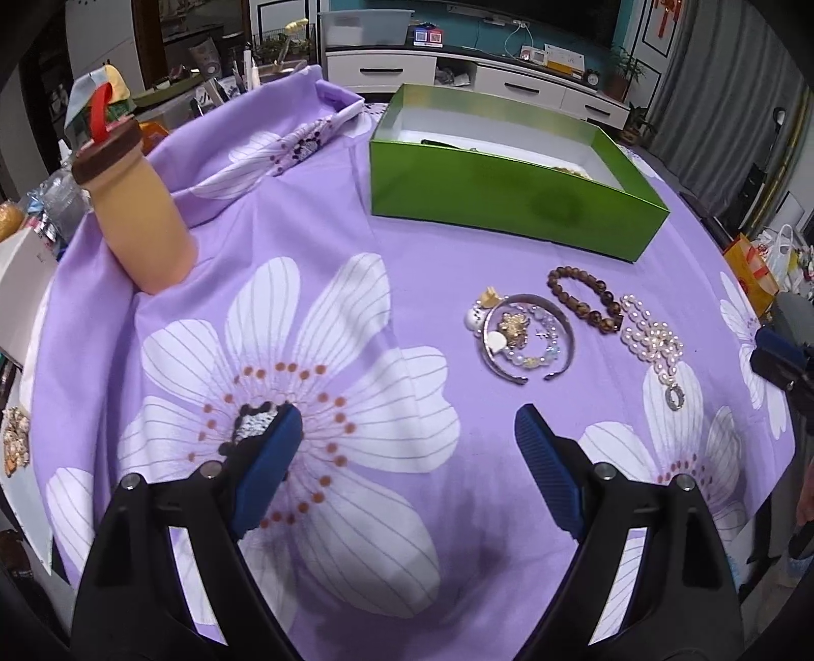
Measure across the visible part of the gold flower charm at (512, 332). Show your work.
Physical size ≈ 2.3 cm
Endpoints: (510, 348), (515, 313)
Size in the image = √((515 - 510)² + (348 - 313)²) = 35 px
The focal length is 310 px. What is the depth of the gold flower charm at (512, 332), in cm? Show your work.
Depth = focal length × physical size / size in the image = 310 × 2.3 / 35 = 20.4 cm
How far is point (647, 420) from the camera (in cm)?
17.1
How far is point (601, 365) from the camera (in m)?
0.194
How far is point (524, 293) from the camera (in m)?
0.225
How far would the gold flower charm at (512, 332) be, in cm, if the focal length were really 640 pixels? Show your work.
Depth = focal length × physical size / size in the image = 640 × 2.3 / 35 = 42.1 cm
